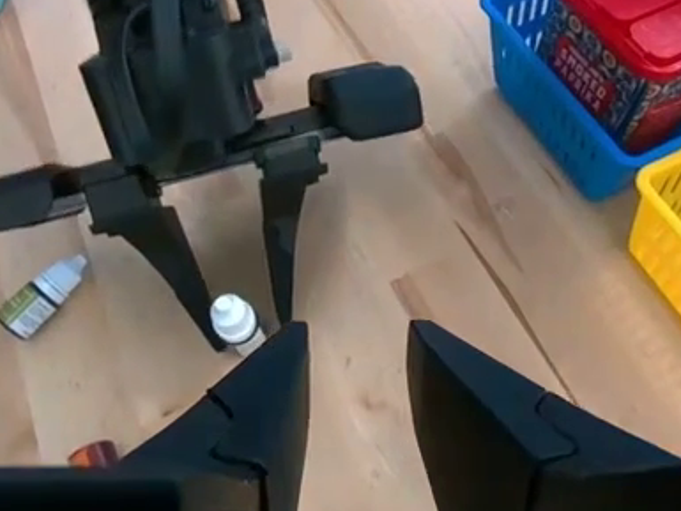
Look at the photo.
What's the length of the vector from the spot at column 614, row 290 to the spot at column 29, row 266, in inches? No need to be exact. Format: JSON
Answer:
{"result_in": 11}
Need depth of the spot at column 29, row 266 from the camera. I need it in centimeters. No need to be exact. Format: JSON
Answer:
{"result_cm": 29}
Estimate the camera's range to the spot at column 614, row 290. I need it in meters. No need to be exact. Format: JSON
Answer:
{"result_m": 0.27}
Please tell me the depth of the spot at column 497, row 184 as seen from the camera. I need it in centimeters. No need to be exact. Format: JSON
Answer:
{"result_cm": 30}
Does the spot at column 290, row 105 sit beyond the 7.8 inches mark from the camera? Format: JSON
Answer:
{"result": true}
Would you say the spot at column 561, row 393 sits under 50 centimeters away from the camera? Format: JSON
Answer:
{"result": true}
